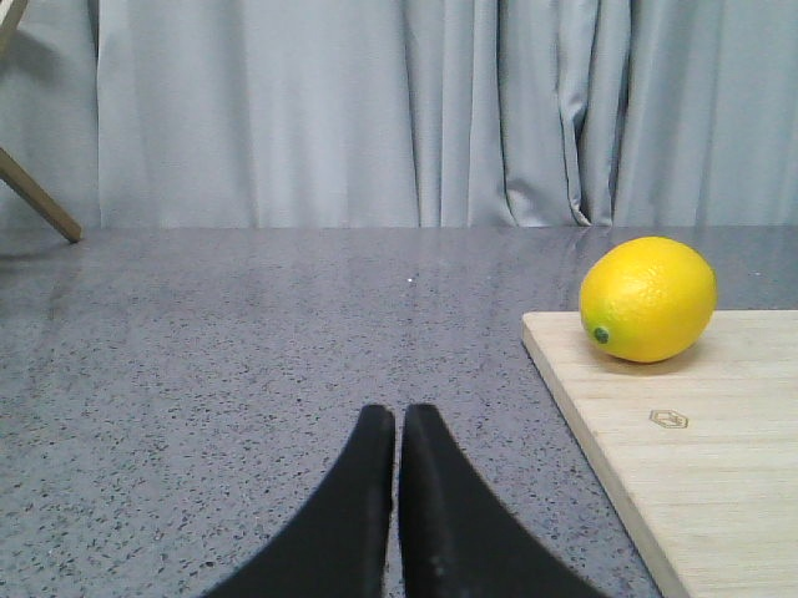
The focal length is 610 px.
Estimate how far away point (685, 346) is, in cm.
33.6
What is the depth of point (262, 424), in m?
0.325
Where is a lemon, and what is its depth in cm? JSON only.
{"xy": [650, 293], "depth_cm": 32.3}
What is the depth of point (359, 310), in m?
0.480
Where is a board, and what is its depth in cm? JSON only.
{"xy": [688, 436], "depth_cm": 28.1}
